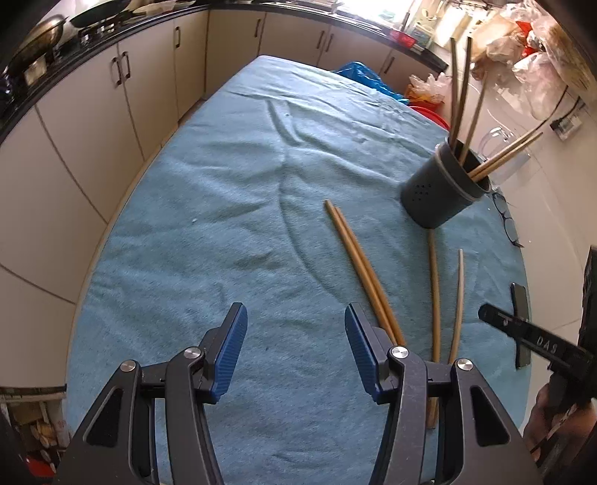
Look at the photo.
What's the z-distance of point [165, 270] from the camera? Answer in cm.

Around 16.4 cm.

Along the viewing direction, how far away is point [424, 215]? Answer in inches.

Around 9.7 in.

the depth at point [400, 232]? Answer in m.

Around 0.247 m.

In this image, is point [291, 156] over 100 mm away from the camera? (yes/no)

Yes.

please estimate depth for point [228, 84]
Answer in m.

Around 0.295 m.

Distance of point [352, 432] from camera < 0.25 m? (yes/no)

Yes.

